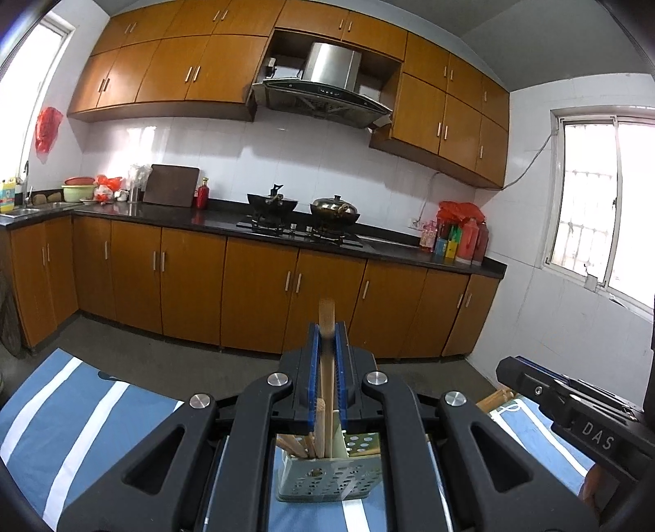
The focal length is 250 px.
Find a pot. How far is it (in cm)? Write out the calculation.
Position in the image: (330, 211)
Opposite edges: (313, 216), (355, 208)
Apparent size = √((355 − 313)² + (216 − 208)²) = 43 px
Actual size ≈ 26.0 cm
Distance from the camera = focal length × actual size / apparent size = 250 × 26.0 / 43 = 151.2 cm
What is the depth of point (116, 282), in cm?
112.6
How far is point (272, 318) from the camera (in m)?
1.375
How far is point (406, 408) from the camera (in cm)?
6.3
